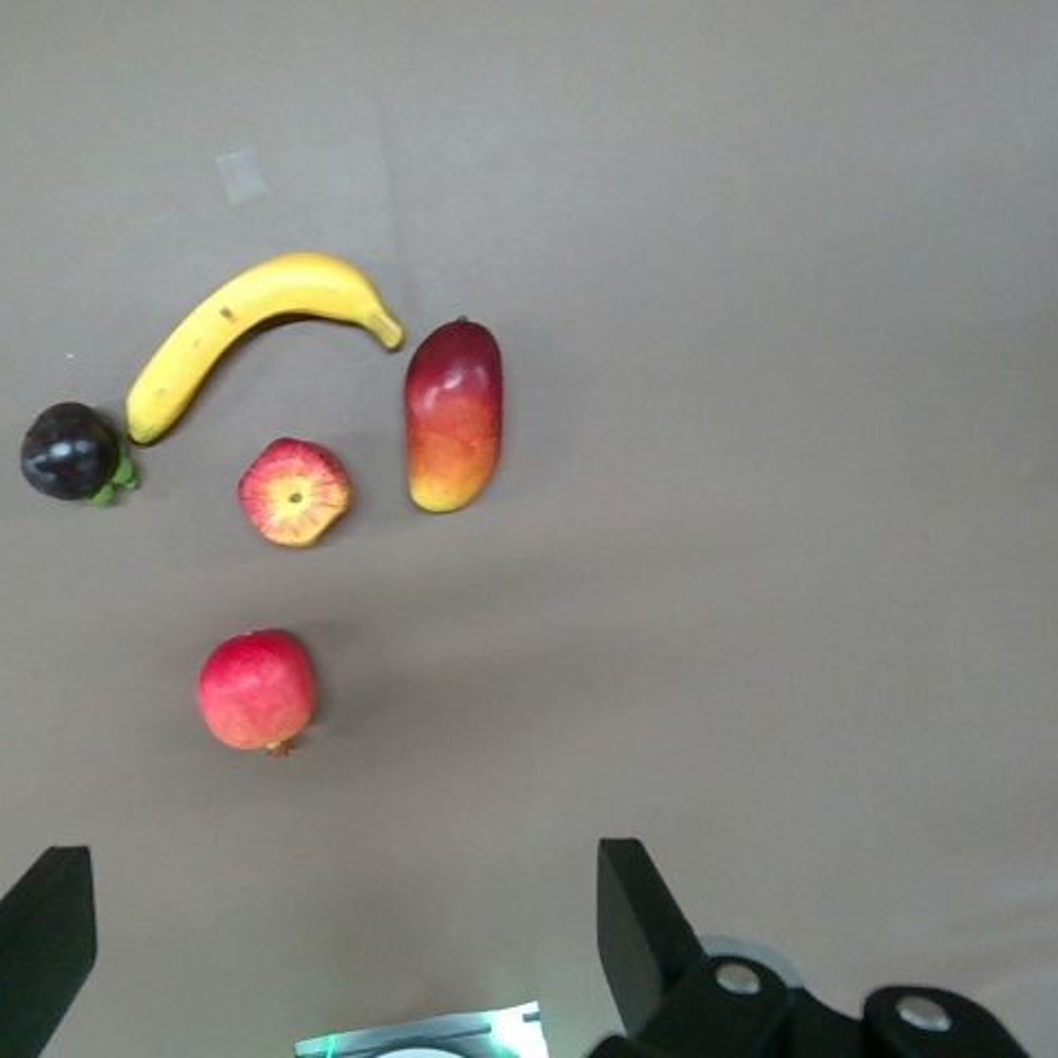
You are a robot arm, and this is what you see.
The red fruit near column 254, row 682 is roughly 7.6 cm across.
Measured in 3D, the distance from the banana near column 294, row 285 to the red fruit near column 254, row 682 is 25.1 cm.
